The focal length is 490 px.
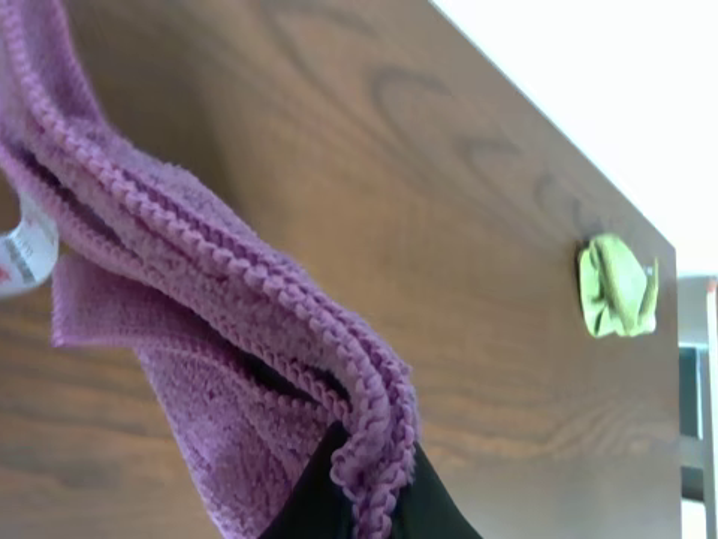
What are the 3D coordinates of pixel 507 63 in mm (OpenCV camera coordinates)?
(143, -197, 464)

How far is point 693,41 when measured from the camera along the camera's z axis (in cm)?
43.6

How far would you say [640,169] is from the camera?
0.646m

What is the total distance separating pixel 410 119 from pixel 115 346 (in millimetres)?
247

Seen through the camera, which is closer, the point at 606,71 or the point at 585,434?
the point at 606,71

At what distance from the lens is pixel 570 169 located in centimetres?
55.4

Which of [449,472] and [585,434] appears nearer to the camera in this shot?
[449,472]

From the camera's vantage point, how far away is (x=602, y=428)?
56.0 centimetres

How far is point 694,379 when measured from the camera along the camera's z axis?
3.468 feet

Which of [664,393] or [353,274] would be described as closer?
[353,274]

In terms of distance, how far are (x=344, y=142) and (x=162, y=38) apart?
0.116 meters

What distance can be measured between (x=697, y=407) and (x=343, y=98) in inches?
43.94

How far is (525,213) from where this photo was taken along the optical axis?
463mm

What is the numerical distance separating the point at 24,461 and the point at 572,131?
58.2 centimetres

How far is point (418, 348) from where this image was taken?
0.334m

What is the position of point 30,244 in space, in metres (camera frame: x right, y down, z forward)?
(-0.121, -0.009, 0.177)

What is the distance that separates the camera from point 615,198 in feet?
2.154
